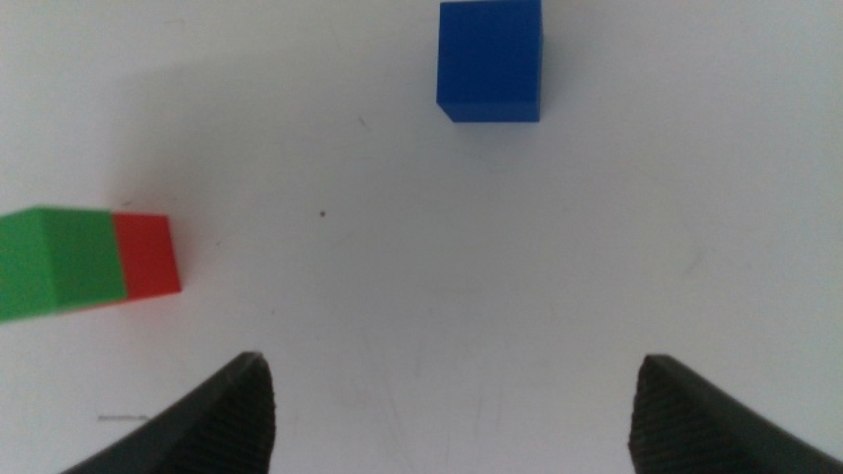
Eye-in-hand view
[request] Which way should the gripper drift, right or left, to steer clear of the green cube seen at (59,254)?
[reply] Right.
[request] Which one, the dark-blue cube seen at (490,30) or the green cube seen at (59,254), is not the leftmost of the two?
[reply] The dark-blue cube.
